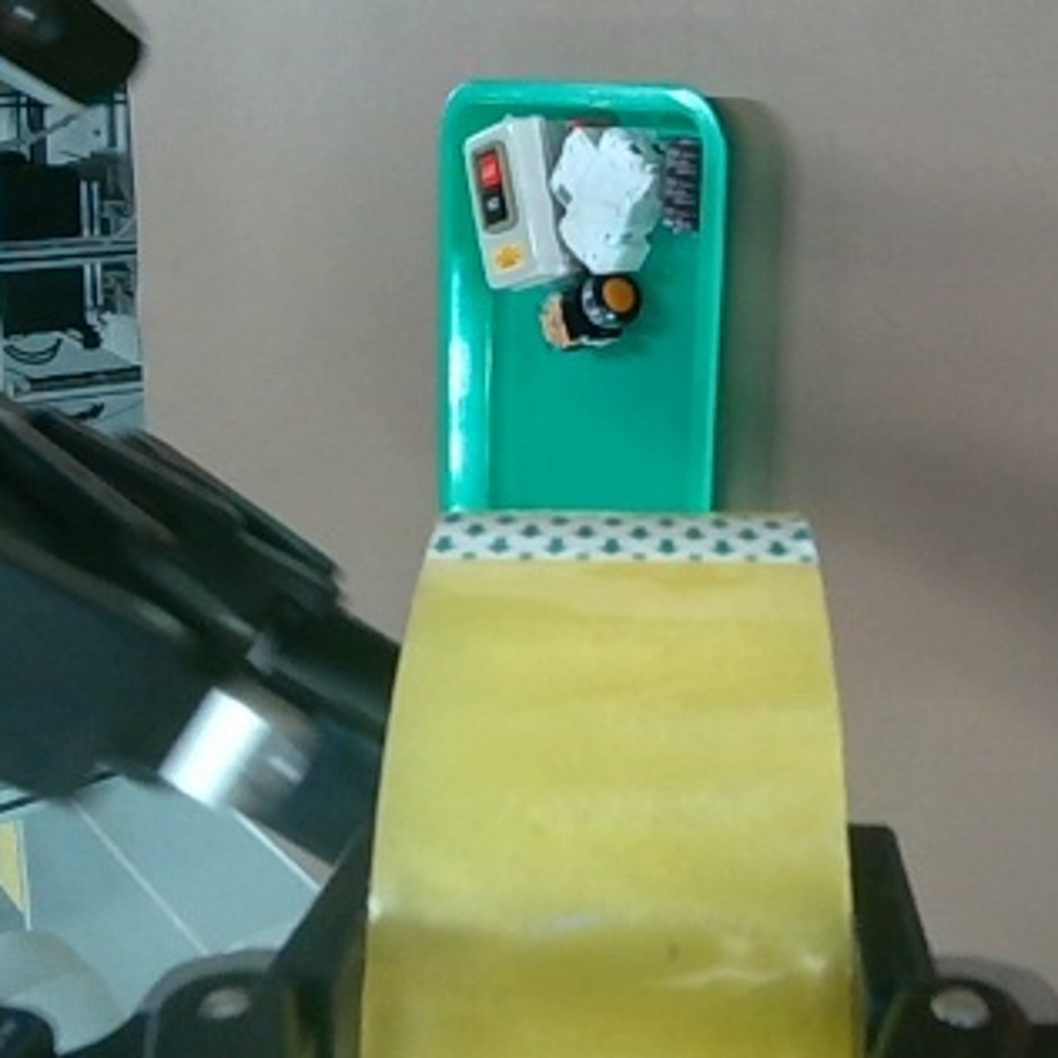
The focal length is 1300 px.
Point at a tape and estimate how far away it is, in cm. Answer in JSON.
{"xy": [614, 922], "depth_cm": 13.2}
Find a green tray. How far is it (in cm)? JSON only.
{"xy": [547, 426], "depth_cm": 88.2}
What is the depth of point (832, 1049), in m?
0.13
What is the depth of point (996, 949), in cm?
68.5
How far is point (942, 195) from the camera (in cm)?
64.5
